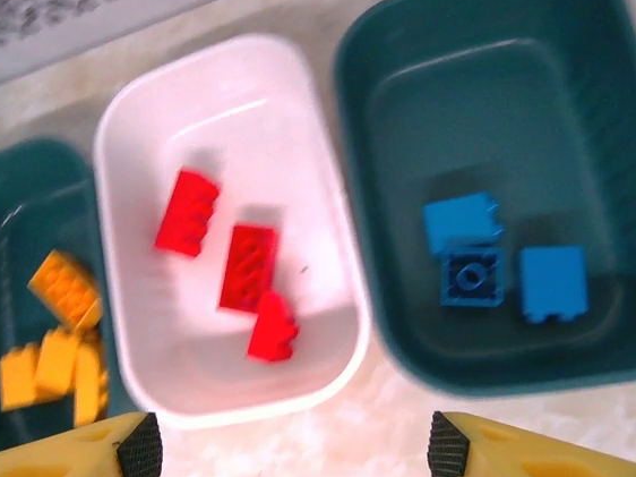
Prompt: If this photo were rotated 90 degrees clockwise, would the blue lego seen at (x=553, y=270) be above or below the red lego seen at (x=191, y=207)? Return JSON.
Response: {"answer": "below"}

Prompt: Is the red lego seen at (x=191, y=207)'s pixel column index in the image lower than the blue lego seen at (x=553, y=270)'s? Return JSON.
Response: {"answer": "yes"}

